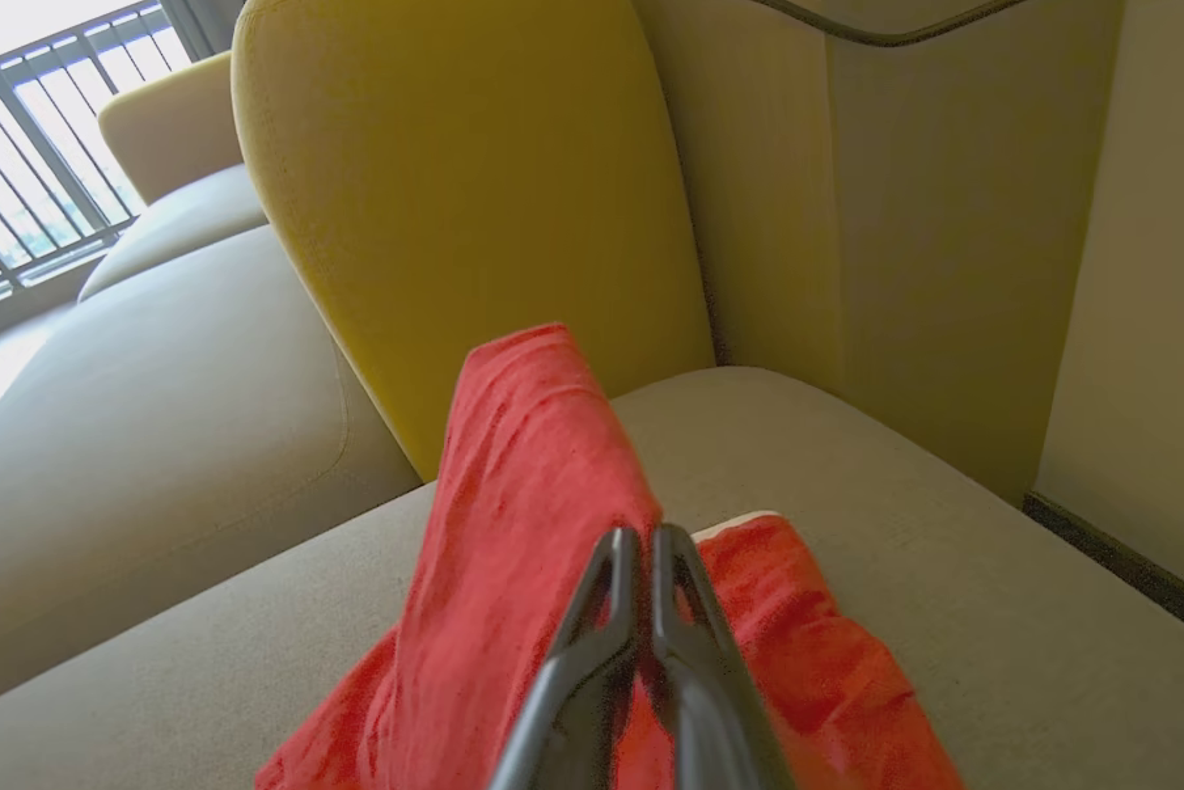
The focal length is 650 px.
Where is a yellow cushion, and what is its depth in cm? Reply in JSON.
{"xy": [455, 131], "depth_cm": 43.4}
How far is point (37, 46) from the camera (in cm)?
261.6
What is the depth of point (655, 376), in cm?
58.5
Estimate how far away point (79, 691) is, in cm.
37.3
